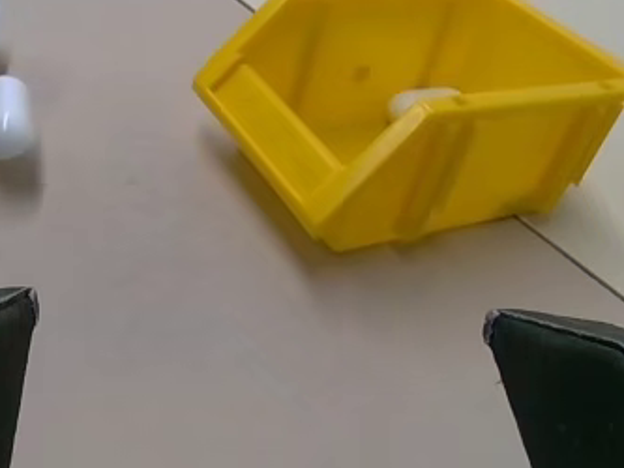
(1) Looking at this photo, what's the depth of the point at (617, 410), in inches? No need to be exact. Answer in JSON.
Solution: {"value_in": 3}
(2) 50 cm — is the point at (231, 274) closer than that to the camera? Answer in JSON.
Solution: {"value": true}
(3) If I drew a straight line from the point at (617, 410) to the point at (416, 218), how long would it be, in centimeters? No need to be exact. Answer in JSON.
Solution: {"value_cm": 24}
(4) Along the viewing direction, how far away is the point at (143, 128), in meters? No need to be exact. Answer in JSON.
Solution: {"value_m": 0.36}
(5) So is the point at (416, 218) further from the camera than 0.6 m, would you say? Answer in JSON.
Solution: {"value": false}
